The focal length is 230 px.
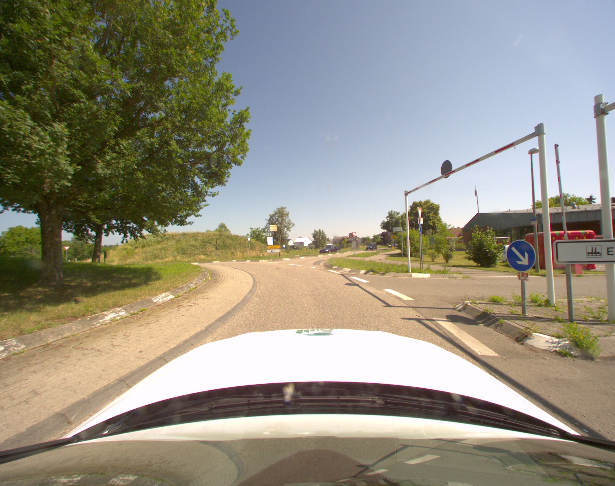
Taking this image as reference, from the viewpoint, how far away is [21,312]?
14.9 feet

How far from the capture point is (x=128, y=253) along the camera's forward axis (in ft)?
110

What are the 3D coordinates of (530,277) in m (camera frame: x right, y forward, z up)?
(9.12, 9.58, -1.49)

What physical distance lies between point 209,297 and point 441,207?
57.0m

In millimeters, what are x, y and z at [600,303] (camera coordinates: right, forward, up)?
(6247, 4974, -1325)

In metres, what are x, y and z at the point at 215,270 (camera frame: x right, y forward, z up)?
(-5.41, 12.90, -1.58)

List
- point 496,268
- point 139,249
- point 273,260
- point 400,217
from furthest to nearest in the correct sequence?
point 400,217, point 139,249, point 273,260, point 496,268

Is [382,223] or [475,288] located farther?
[382,223]

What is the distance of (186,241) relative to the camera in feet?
119

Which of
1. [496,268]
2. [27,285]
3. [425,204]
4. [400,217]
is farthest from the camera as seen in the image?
[425,204]

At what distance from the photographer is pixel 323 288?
774 centimetres

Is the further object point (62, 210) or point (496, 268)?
point (496, 268)

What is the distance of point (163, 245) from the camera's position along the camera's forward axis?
35.7m

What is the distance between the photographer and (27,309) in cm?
485

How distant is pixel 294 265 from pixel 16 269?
12596 millimetres

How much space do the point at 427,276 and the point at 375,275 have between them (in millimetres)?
2214

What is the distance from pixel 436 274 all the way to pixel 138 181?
35.9 feet

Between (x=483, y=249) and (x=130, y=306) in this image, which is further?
(x=483, y=249)

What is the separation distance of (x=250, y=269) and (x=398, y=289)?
948 cm

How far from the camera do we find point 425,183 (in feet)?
30.2

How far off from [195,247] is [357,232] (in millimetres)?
24557

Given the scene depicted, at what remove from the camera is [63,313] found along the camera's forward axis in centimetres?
421

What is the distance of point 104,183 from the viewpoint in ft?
15.7
